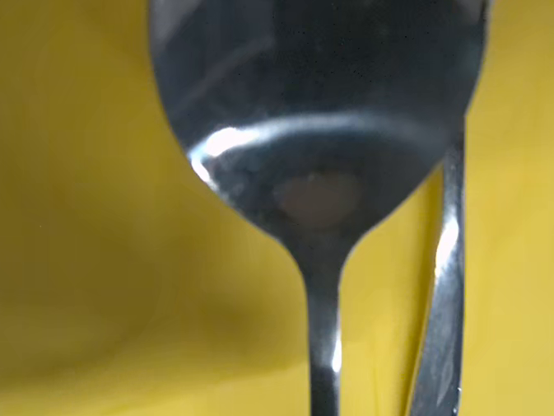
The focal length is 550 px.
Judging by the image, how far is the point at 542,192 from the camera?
4.35 inches

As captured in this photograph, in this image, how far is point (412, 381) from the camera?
12.5 cm

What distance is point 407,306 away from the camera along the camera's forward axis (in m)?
0.12

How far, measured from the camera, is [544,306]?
0.12 metres

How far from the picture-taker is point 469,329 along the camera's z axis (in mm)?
122

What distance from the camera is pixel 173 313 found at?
104mm

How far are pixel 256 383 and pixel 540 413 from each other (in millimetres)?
79

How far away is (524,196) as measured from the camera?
0.11 meters

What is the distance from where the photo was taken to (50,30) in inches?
3.14

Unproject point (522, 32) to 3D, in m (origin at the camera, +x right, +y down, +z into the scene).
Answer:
(0.044, -0.029, 0.094)

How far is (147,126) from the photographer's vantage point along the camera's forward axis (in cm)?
8.8

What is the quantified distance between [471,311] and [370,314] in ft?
0.08

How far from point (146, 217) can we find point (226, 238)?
14mm

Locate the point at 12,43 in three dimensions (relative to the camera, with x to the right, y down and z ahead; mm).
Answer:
(-36, -22, 79)

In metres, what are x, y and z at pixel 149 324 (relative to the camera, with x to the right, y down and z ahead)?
(-0.023, 0.020, 0.104)
